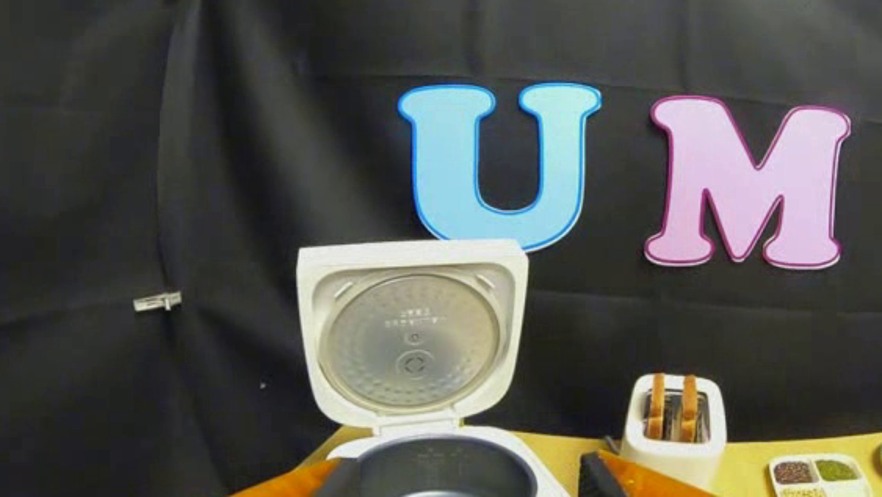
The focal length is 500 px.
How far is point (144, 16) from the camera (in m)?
0.759
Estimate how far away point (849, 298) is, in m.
0.682
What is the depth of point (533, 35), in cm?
76.5
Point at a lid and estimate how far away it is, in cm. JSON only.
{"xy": [415, 300], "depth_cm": 50.9}
